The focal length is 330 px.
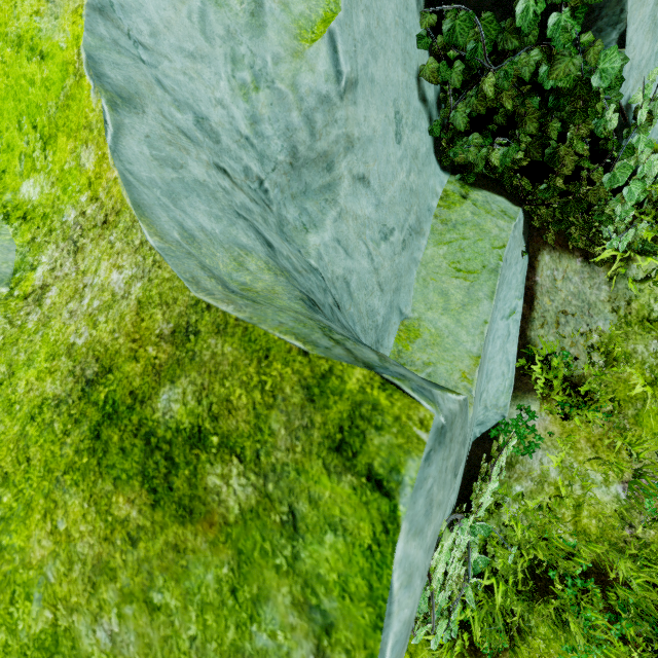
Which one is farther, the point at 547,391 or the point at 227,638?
the point at 547,391

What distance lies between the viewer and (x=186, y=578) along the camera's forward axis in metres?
0.63

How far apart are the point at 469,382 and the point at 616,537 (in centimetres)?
261

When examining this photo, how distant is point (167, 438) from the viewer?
2.29 feet

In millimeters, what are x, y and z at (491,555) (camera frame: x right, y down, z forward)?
(1846, 2568, 3727)

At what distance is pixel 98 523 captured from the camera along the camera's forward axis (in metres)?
0.69

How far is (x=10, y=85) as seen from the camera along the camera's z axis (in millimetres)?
1329

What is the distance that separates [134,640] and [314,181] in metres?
2.05

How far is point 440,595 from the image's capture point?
7.47ft

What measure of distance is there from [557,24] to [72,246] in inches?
118

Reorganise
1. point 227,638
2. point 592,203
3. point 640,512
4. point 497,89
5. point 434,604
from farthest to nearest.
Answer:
point 640,512
point 592,203
point 497,89
point 434,604
point 227,638

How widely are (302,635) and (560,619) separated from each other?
14.6 ft

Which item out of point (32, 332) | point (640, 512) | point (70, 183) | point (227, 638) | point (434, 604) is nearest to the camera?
point (227, 638)

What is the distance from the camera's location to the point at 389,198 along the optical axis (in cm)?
245

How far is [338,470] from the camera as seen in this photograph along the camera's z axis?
59 centimetres

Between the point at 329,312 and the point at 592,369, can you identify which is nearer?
the point at 329,312

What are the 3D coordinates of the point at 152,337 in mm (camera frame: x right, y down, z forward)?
(-423, 21, 790)

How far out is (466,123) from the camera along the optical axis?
268cm

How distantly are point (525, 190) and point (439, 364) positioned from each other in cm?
206

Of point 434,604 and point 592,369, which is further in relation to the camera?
point 592,369

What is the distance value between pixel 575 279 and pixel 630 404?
1514 mm

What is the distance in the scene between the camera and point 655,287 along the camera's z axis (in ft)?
11.4

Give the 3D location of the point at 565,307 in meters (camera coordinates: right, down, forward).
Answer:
(2.82, -0.25, 3.91)
